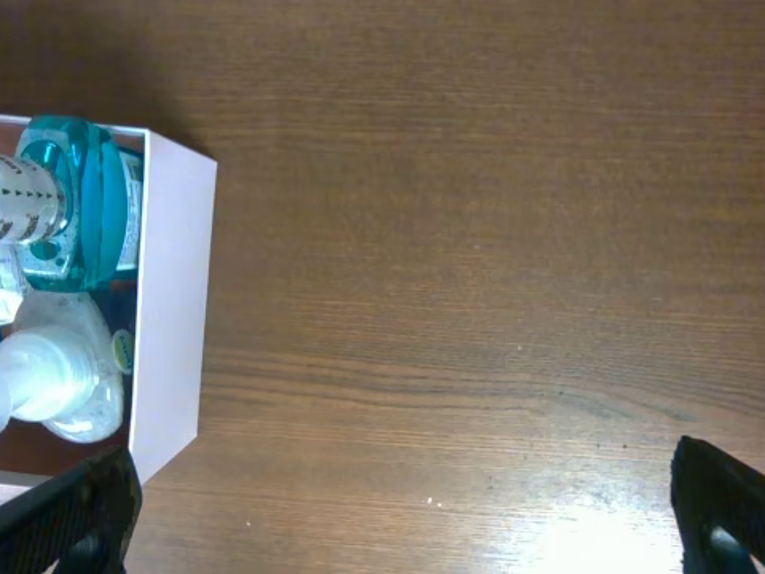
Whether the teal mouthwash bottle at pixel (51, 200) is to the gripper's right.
no

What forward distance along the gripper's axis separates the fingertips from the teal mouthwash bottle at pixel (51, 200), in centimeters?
12.8 cm

